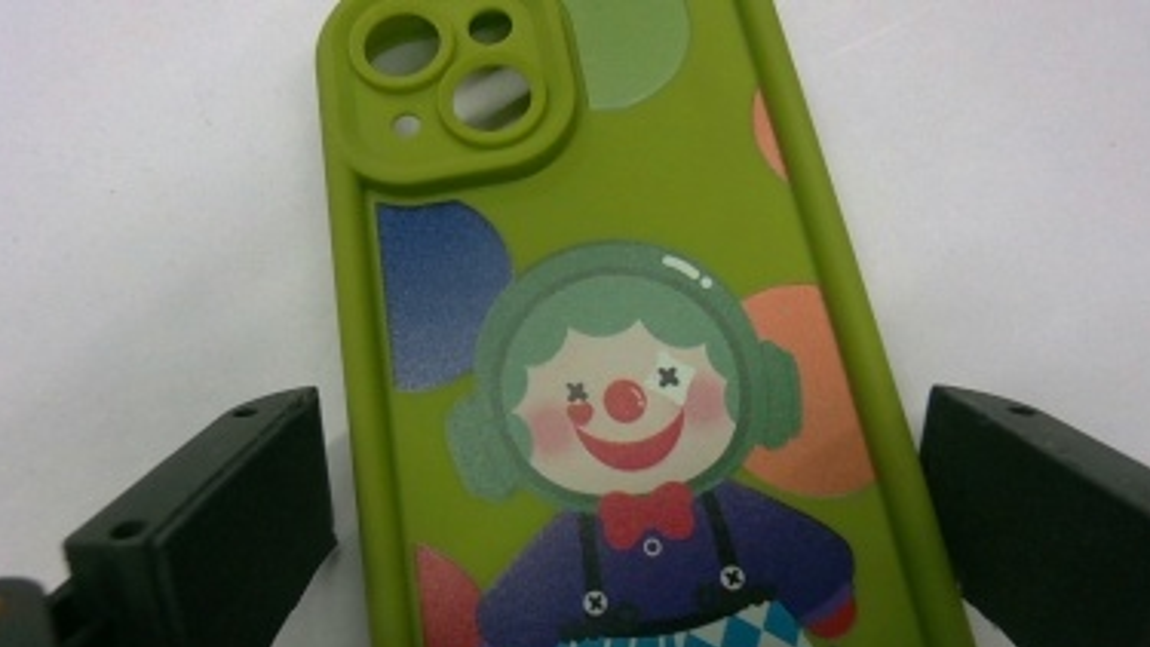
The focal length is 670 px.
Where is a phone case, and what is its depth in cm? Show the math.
Position in the image: (657, 565)
Edge pixels: (350, 397), (878, 346)
Size in pixels = sqrt((878 - 350)^2 + (397 - 346)^2) = 530 px
Actual size ≈ 7.7 cm
Depth = focal length * actual size / size in pixels = 670 * 7.7 / 530 = 9.7 cm
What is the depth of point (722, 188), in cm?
10.4
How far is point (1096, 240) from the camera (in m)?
0.110
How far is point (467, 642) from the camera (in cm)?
9.0
